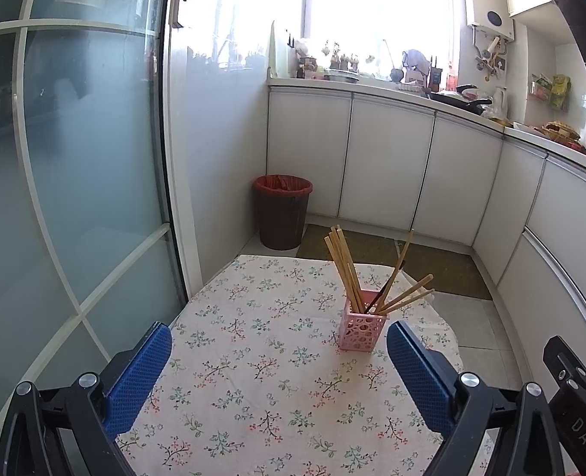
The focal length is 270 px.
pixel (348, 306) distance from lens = 18 inches
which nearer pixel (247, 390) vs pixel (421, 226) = pixel (247, 390)
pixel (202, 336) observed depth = 19 inches
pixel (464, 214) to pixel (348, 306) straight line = 45 inches
